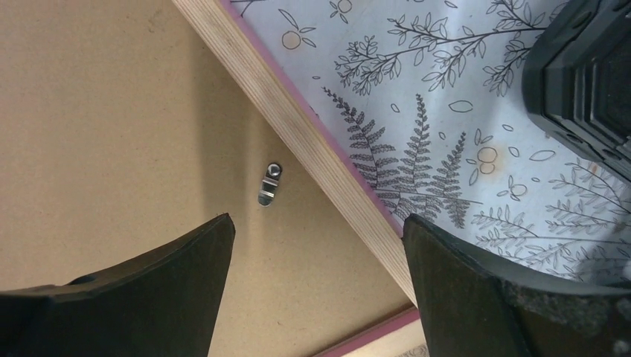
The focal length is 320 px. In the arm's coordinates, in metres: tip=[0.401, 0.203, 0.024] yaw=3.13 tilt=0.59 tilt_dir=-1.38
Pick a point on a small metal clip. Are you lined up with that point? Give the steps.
Small metal clip: pixel (272, 174)
Where the gripper would land: (321, 207)
Error right in the image ≈ -0.024 m
Error up in the image ≈ 0.018 m
Image right, in the arm's axes = (cos(yaw), sin(yaw)) = (cos(3.13), sin(3.13)) = (-1.000, 0.012)
Image up, in the arm's axes = (-sin(yaw), cos(yaw)) = (-0.012, -1.000)
Move = error right × image right + error up × image up = -0.024 × (-1.000, 0.012) + 0.018 × (-0.012, -1.000) = (0.024, -0.018) m
New position = tip + move = (0.401, 0.203) + (0.024, -0.018) = (0.425, 0.185) m
Length of the move = √(0.024² + (-0.018)²) = 0.030 m
Lined up (within 0.02 m)? 0.030 ≥ 0.02, so no
